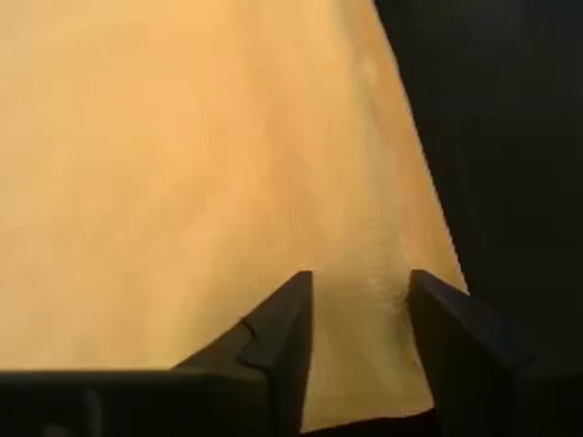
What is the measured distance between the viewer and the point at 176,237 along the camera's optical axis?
0.139 metres

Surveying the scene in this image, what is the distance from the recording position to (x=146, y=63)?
16.5cm

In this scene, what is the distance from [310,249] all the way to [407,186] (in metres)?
0.038

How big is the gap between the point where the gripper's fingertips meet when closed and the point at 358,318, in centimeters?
1.4

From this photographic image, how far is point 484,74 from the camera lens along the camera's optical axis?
0.453 feet

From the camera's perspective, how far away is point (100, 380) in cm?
3.7

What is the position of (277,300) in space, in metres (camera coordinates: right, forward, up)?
(-0.003, 0.085, -0.018)

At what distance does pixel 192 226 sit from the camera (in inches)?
5.47

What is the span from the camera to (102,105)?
16.2 centimetres

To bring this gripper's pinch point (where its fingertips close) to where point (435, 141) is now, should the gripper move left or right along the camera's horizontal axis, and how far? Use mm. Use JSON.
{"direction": "right", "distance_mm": 30}

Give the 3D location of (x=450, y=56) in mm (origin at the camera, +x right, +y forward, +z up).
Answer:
(60, 143, 61)

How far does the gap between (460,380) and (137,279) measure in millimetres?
106

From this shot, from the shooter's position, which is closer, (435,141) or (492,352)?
(492,352)

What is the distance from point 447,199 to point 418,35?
0.225ft

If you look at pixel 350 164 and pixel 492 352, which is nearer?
pixel 492 352

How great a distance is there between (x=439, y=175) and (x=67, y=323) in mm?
133

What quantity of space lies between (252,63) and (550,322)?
0.137m

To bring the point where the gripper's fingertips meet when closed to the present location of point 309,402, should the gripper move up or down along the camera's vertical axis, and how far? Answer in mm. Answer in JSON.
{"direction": "down", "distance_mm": 33}

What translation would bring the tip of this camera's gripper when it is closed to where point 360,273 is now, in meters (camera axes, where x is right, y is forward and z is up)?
(0.001, 0.012, 0.003)

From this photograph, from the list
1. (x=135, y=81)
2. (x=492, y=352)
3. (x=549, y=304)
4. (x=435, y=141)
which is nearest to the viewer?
(x=492, y=352)

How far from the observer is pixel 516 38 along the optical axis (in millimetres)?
140

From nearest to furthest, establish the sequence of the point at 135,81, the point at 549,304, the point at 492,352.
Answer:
the point at 492,352 → the point at 549,304 → the point at 135,81

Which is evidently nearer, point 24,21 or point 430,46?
point 430,46

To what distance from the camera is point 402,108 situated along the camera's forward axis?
13.7cm

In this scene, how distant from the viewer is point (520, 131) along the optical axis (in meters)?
0.128

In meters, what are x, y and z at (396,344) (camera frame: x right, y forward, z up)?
(0.031, 0.114, -0.037)
